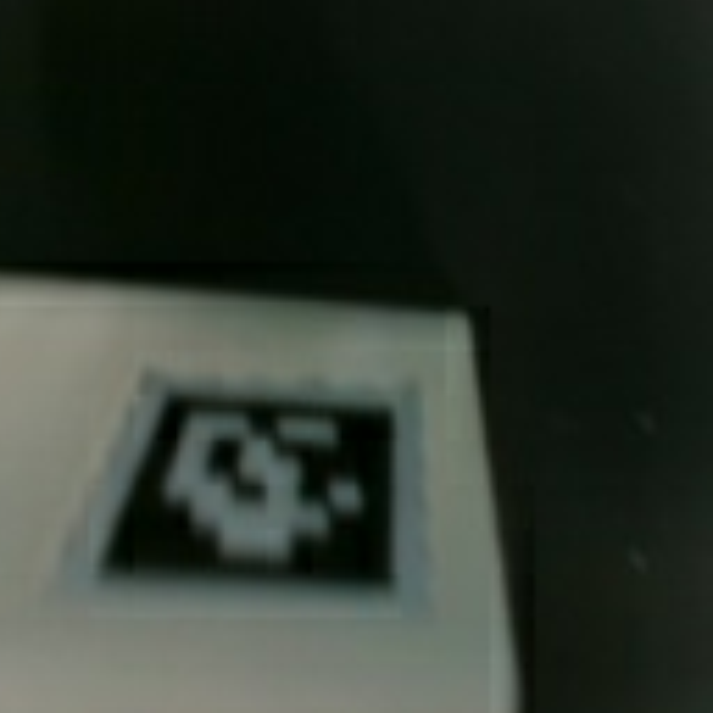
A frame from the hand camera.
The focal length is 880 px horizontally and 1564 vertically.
Please tell me the depth of the point at 420,69 as seen from the camera.

97 millimeters.

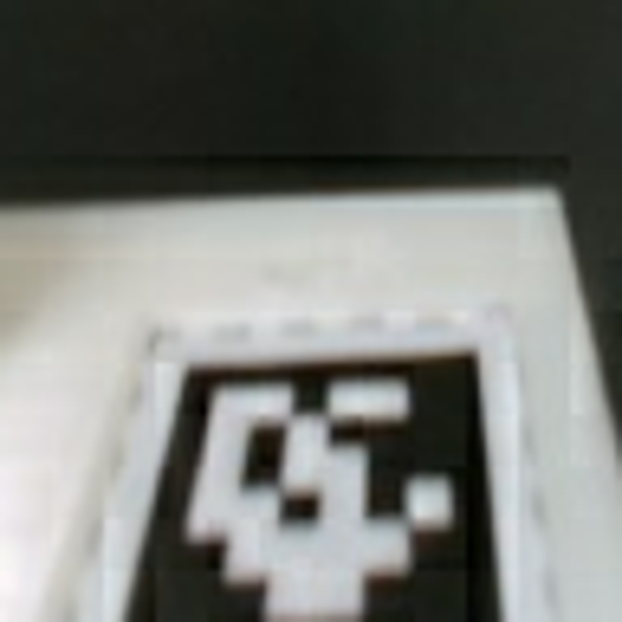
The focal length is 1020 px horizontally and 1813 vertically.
Please tell me the depth of the point at 68,61 as seen from the camera.

132 millimeters.

